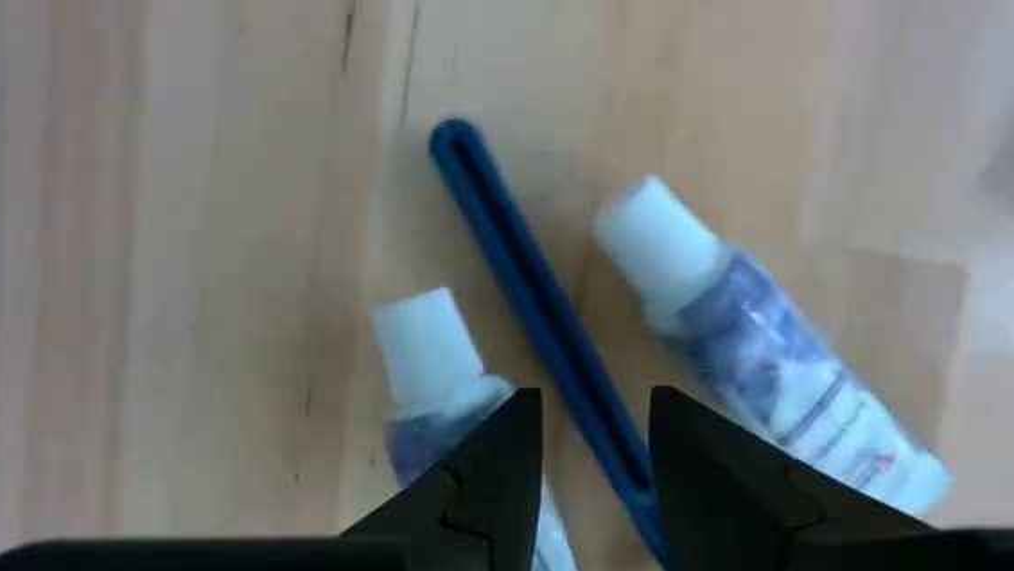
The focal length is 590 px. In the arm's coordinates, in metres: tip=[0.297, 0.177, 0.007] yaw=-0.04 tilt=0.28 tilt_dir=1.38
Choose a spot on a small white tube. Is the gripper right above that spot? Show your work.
Small white tube: pixel (451, 399)
Spot straight below the gripper: (602, 411)
Offset right in the picture ≈ -0.029 m
Offset up in the picture ≈ 0.005 m
Picture right, in the arm's axes = (cos(yaw), sin(yaw)) = (cos(-0.04), sin(-0.04)) = (0.999, -0.040)
Picture up, in the arm's axes = (-sin(yaw), cos(yaw)) = (0.040, 0.999)
Move = offset right × picture right + offset up × picture up = -0.029 × (0.999, -0.040) + 0.005 × (0.040, 0.999) = (-0.029, 0.006) m
Goal = tip + move = (0.297, 0.177) + (-0.029, 0.006) = (0.268, 0.183) m
Length of the move = √((-0.029)² + 0.006²) = 0.030 m
Lined up (within 0.02 m)? 0.030 ≥ 0.02, so no
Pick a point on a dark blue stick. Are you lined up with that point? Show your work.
Dark blue stick: pixel (539, 315)
Spot straight below the gripper: (602, 411)
Offset right in the picture ≈ -0.013 m
Offset up in the picture ≈ 0.020 m
Picture right, in the arm's axes = (cos(yaw), sin(yaw)) = (cos(-0.04), sin(-0.04)) = (0.999, -0.040)
Picture up, in the arm's axes = (-sin(yaw), cos(yaw)) = (0.040, 0.999)
Move = offset right × picture right + offset up × picture up = -0.013 × (0.999, -0.040) + 0.020 × (0.040, 0.999) = (-0.012, 0.021) m
Goal = tip + move = (0.297, 0.177) + (-0.012, 0.021) = (0.285, 0.198) m
Length of the move = √((-0.012)² + 0.021²) = 0.024 m
Lined up (within 0.02 m)? 0.024 ≥ 0.02, so no
